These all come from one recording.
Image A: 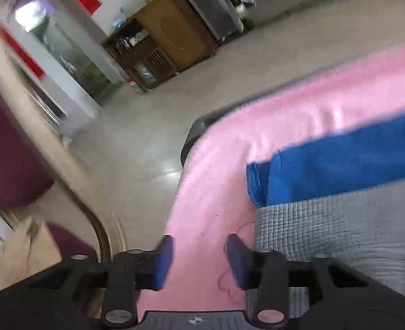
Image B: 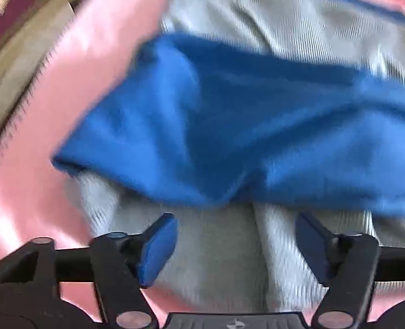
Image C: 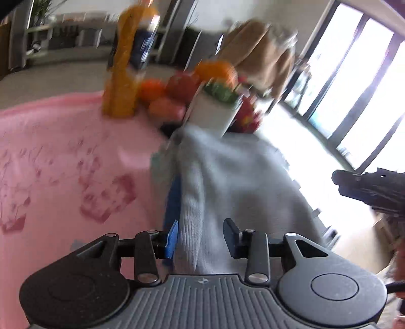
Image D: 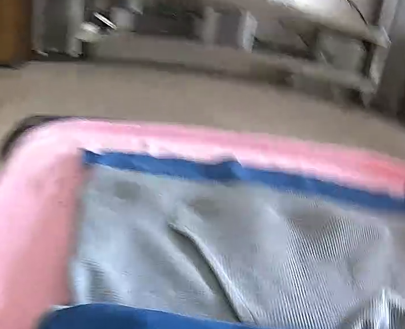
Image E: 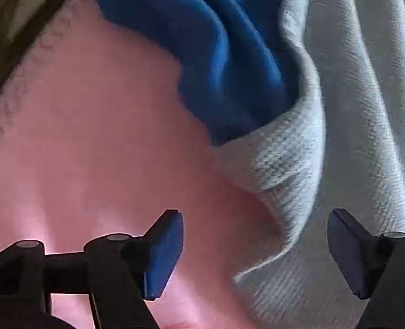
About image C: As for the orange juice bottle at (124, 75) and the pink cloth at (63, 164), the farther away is the orange juice bottle.
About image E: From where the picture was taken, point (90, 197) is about 188 mm away.
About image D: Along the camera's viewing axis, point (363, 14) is 2315 mm out.
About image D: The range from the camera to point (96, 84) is 1954 mm.
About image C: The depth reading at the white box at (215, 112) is 319 mm.
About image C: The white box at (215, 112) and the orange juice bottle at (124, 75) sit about 200 mm from each other.
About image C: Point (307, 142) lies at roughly 1887 mm from the camera.
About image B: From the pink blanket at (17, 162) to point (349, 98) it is 257 mm.
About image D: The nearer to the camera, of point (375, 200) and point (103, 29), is point (375, 200).
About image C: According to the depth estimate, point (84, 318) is 34 mm from the camera.
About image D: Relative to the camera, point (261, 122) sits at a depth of 1853 mm.
